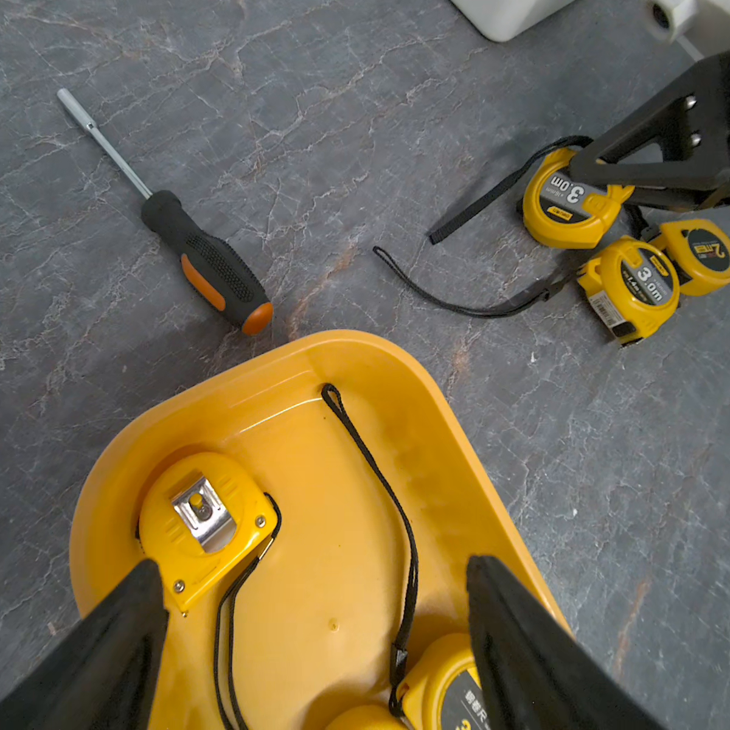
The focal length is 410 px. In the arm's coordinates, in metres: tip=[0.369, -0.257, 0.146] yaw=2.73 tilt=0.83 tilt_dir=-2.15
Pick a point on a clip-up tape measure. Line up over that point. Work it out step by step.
Clip-up tape measure: pixel (204, 518)
Spot straight below the gripper: (269, 544)
Gap right in the picture ~ -0.032 m
Gap up in the picture ~ 0.012 m
Picture right, in the arm's axes = (cos(yaw), sin(yaw)) = (cos(2.73), sin(2.73)) = (-0.916, 0.400)
Picture up, in the arm's axes = (-sin(yaw), cos(yaw)) = (-0.400, -0.916)
Move = gap right * picture right + gap up * picture up = -0.032 * (-0.916, 0.400) + 0.012 * (-0.400, -0.916) = (0.025, -0.024) m
Goal = tip + move = (0.369, -0.257) + (0.025, -0.024) = (0.394, -0.281) m
Length of the move = sqrt(0.025**2 + (-0.024)**2) = 0.035 m
Lined up already (within 0.02 m)? 0.035 >= 0.02, so no
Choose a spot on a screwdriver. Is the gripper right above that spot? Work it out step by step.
Screwdriver: pixel (208, 271)
Spot straight below the gripper: (269, 544)
Gap right in the picture ~ -0.039 m
Gap up in the picture ~ 0.131 m
Picture right, in the arm's axes = (cos(yaw), sin(yaw)) = (cos(2.73), sin(2.73)) = (-0.916, 0.400)
Picture up, in the arm's axes = (-sin(yaw), cos(yaw)) = (-0.400, -0.916)
Move = gap right * picture right + gap up * picture up = -0.039 * (-0.916, 0.400) + 0.131 * (-0.400, -0.916) = (-0.017, -0.136) m
Goal = tip + move = (0.369, -0.257) + (-0.017, -0.136) = (0.352, -0.393) m
Length of the move = sqrt((-0.017)**2 + (-0.136)**2) = 0.137 m
Lined up (within 0.02 m)? 0.137 >= 0.02, so no
